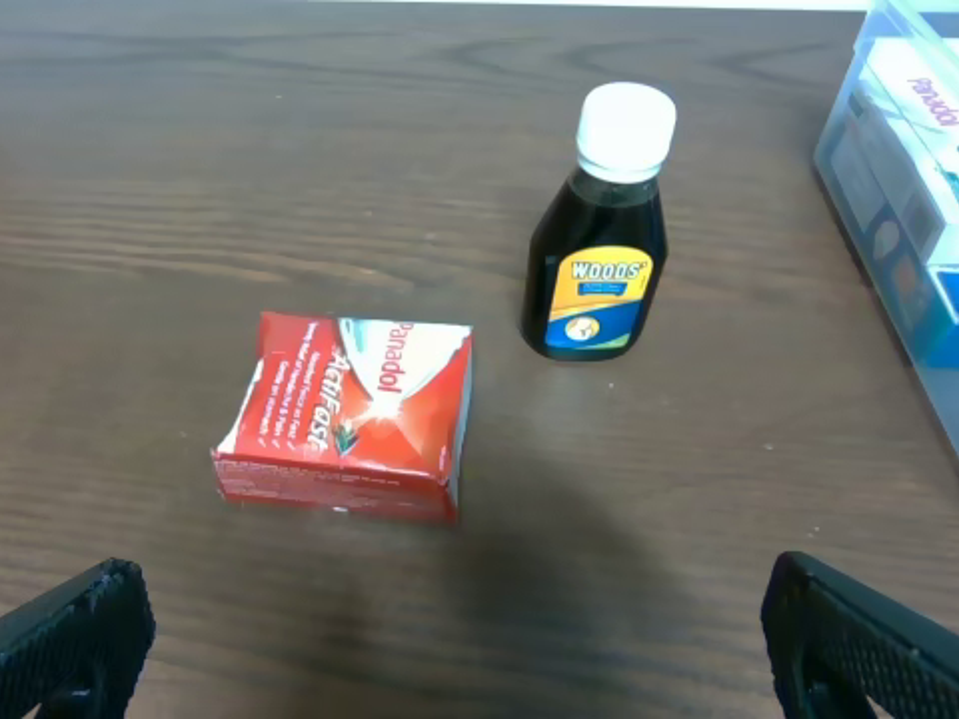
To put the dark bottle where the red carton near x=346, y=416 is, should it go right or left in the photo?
Left
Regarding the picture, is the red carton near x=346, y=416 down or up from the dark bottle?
Down
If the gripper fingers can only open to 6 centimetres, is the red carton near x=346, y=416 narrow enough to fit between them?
No
